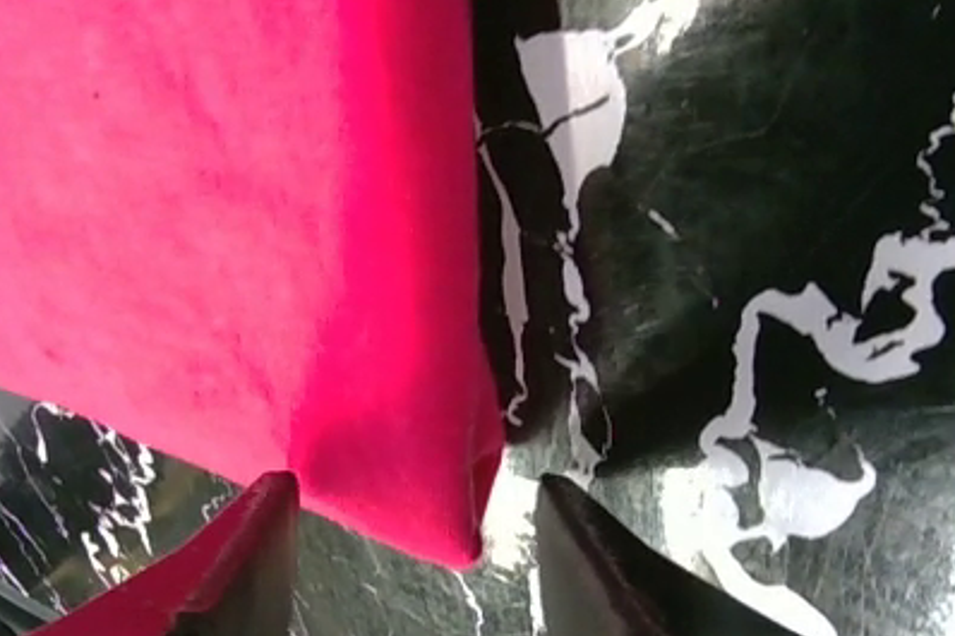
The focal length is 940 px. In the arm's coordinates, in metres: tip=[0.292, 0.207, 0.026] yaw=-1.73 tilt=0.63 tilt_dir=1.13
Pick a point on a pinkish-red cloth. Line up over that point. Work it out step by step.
Pinkish-red cloth: at (75, 80)
Where the gripper would land: (413, 494)
Error right in the image ≈ -0.062 m
Error up in the image ≈ 0.054 m
Image right, in the arm's axes = (cos(yaw), sin(yaw)) = (cos(-1.73), sin(-1.73)) = (-0.159, -0.987)
Image up, in the arm's axes = (-sin(yaw), cos(yaw)) = (0.987, -0.159)
Move = error right × image right + error up × image up = -0.062 × (-0.159, -0.987) + 0.054 × (0.987, -0.159) = (0.063, 0.053) m
New position = tip + move = (0.292, 0.207) + (0.063, 0.053) = (0.355, 0.260) m
Length of the move = √(0.063² + 0.053²) = 0.082 m
Lined up already (within 0.02 m)? 0.082 ≥ 0.02, so no
